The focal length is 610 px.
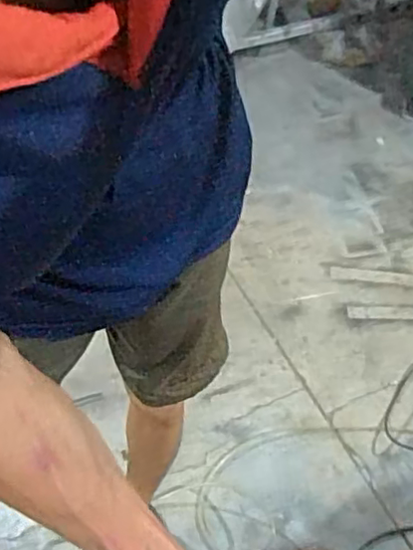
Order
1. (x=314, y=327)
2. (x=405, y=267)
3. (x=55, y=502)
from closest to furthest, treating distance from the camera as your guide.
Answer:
(x=55, y=502)
(x=314, y=327)
(x=405, y=267)

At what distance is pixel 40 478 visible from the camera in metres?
0.377

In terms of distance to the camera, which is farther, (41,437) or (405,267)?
(405,267)

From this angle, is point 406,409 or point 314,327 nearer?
point 406,409

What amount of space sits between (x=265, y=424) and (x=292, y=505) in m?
0.225

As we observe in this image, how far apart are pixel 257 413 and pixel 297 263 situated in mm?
544

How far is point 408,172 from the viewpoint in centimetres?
213.0

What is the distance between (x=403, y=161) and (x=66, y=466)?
6.534 ft

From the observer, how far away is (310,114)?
232.6cm

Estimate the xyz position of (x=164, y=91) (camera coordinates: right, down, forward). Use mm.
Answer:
(-28, -118, 456)

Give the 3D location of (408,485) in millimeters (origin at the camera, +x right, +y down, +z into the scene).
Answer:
(461, 479, 1307)

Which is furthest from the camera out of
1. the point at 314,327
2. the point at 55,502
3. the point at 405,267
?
the point at 405,267

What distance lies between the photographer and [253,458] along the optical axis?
1349 millimetres

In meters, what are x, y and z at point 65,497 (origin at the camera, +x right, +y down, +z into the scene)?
(-0.095, 0.148, 0.384)

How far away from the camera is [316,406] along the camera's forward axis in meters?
1.469

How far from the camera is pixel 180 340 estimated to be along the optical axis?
758 mm

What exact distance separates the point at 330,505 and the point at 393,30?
1.870 metres

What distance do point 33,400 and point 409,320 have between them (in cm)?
145.0

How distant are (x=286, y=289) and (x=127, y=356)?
0.984 metres

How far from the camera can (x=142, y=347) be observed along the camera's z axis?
78.6 cm

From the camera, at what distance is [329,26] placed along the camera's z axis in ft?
8.370

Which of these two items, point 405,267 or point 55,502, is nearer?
point 55,502

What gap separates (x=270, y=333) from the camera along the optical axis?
1627 mm
